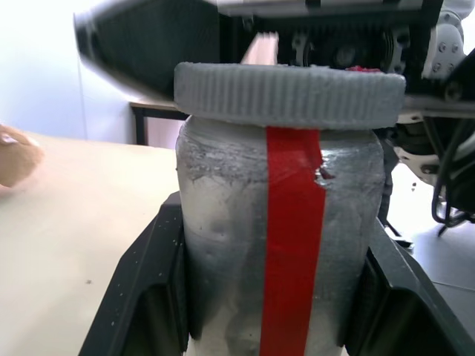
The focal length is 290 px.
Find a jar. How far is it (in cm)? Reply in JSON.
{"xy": [282, 253], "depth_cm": 5.7}
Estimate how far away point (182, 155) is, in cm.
6.3
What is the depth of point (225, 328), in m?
0.064
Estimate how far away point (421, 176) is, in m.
0.265
